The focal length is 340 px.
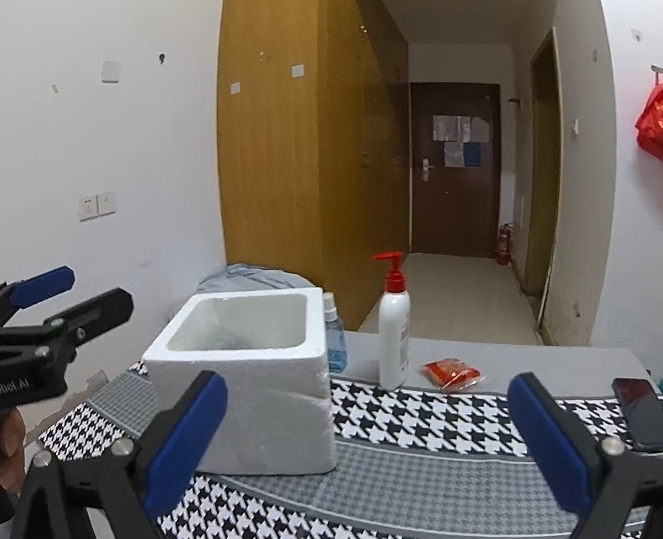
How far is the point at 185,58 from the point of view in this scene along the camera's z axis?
4.208 ft

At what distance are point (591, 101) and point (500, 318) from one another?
1629mm

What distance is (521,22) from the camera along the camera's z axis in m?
2.158

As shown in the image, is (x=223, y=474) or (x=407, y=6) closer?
(x=223, y=474)

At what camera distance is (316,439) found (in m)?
0.307

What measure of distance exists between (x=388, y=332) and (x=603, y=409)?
346mm

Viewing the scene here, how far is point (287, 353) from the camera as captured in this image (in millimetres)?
285

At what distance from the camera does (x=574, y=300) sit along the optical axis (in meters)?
1.367

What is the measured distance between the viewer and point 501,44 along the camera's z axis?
285.2 cm

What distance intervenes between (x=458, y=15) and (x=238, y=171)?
8.409ft

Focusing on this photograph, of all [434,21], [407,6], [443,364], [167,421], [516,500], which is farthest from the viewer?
[434,21]

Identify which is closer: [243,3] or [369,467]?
[369,467]

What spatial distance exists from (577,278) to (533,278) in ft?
4.106

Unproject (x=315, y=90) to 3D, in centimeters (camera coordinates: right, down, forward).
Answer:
(-8.9, -80.0, 136.8)

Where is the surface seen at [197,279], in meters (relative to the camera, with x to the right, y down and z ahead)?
(-0.677, 0.050, 1.608)

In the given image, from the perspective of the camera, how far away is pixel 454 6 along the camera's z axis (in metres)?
2.144

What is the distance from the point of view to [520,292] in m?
2.626
